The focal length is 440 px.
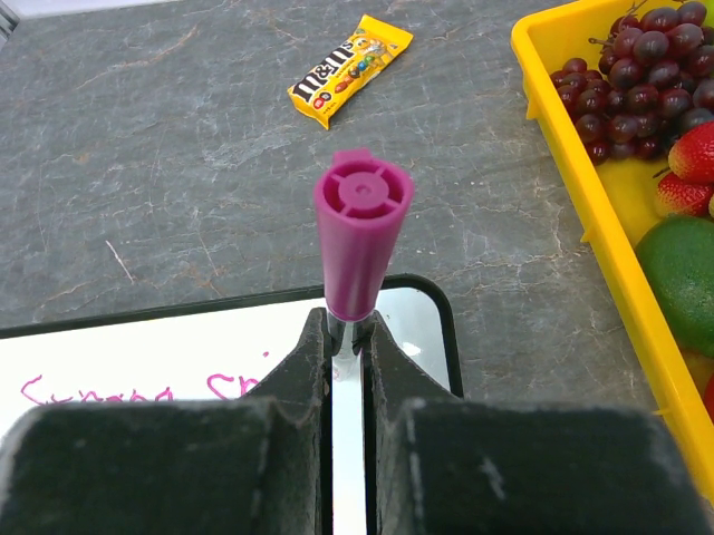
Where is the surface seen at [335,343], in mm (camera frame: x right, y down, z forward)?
(-6, 22, 127)

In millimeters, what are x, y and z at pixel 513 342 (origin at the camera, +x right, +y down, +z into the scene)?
(114, 54, 313)

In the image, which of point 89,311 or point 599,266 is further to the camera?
point 89,311

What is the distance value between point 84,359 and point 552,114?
0.340 metres

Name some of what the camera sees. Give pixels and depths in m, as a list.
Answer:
- pink writing (100, 392): 0.236 m
- magenta cap (359, 231): 0.060 m

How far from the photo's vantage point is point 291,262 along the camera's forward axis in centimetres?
38.3

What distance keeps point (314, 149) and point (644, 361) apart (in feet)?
1.067

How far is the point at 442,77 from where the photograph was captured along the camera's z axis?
1.412 ft

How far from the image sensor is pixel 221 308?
8.35 inches

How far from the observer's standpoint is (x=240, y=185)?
1.418 ft

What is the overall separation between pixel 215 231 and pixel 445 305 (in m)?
0.286

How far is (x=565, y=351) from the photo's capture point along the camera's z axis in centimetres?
30.2

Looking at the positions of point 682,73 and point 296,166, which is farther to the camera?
point 296,166

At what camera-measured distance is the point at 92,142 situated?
1.689 ft

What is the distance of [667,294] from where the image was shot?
0.251m

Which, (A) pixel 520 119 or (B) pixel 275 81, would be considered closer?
(A) pixel 520 119

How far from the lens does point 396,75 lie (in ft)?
1.459

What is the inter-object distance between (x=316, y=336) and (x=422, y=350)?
0.088 meters
